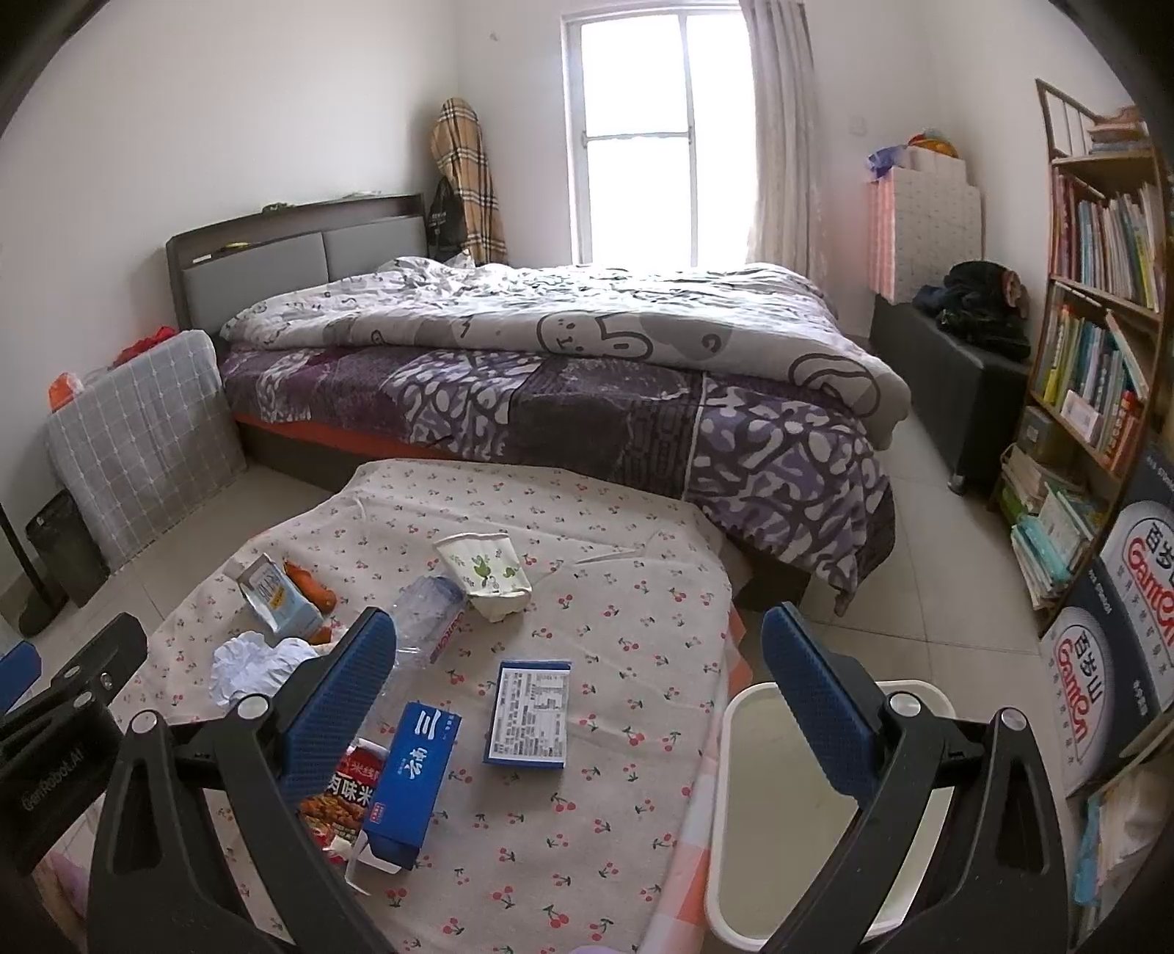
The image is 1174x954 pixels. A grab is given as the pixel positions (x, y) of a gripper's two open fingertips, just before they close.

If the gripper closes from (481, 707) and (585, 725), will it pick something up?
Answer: Yes

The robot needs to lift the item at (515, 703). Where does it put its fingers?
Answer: [[484, 715], [580, 719]]

